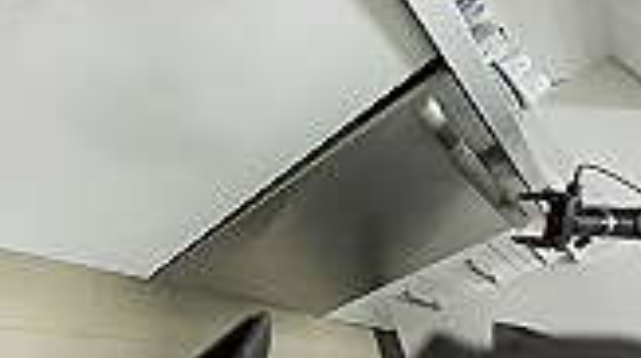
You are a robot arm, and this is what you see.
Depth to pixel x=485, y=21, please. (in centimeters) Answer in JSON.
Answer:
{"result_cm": 111.7}
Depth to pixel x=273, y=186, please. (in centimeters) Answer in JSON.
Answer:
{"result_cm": 62.8}
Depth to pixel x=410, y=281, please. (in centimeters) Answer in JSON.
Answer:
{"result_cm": 113.8}
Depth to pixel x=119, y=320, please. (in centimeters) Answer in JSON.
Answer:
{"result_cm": 79.1}
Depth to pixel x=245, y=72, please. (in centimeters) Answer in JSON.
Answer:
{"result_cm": 45.6}
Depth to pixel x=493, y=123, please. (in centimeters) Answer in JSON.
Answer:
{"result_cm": 56.8}
